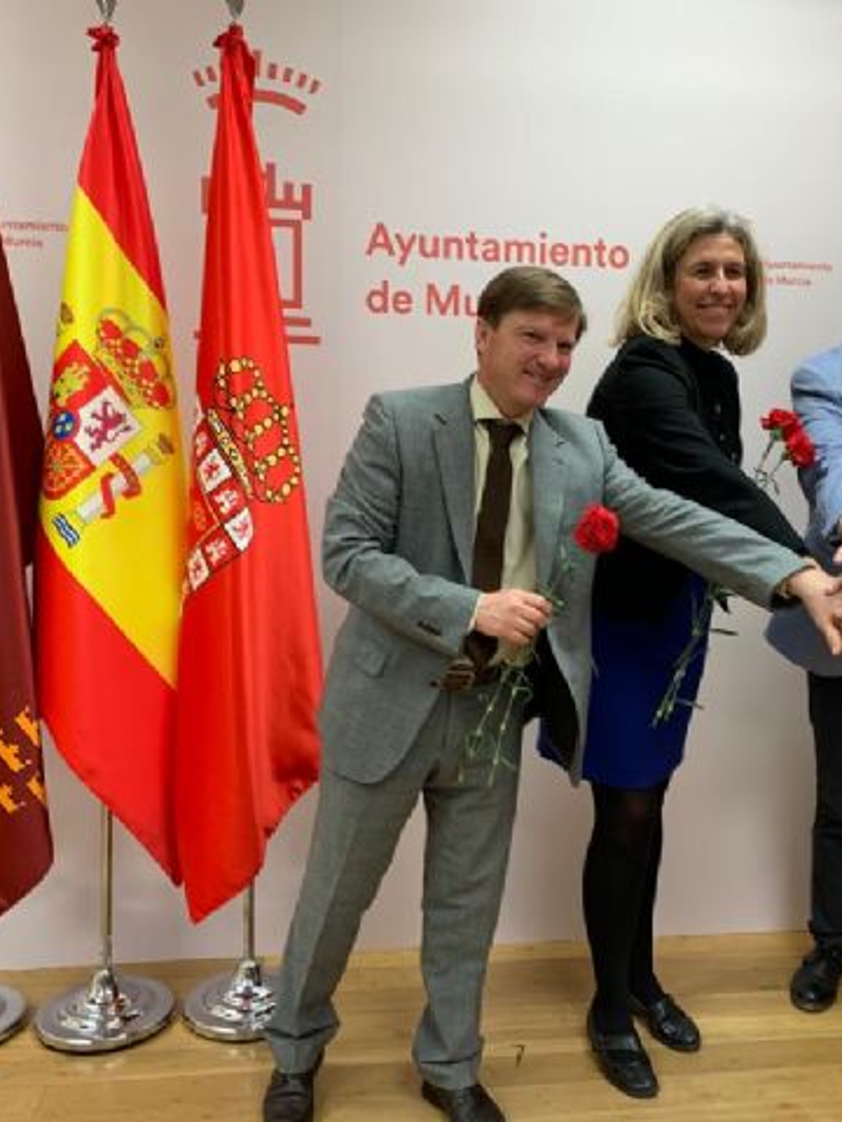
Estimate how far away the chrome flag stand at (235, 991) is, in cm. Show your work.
Edge pixels: (255, 888), (182, 1018)
Physical span ≈ 35.3 cm
Span in the image = sqrt((255 - 182)^2 + (1018 - 888)^2) = 149 px
Focal length ≈ 1170 px
Depth = focal length * physical span / span in the image = 1170 * 35.3 / 149 = 277.2 cm
